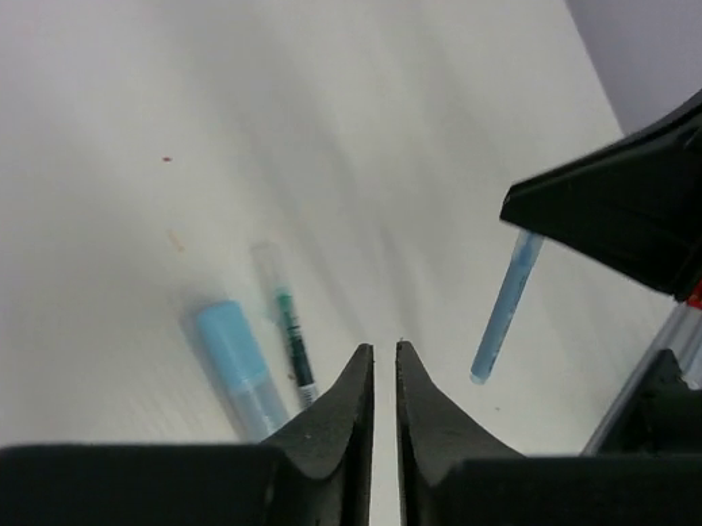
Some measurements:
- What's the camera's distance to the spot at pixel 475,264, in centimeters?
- 42.1 centimeters.
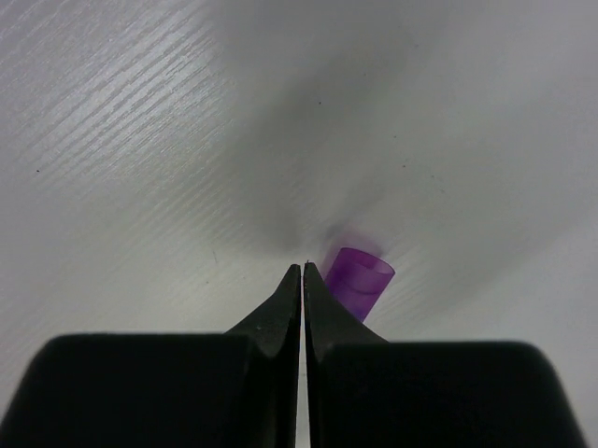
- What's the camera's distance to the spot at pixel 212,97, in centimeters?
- 13.0 centimeters.
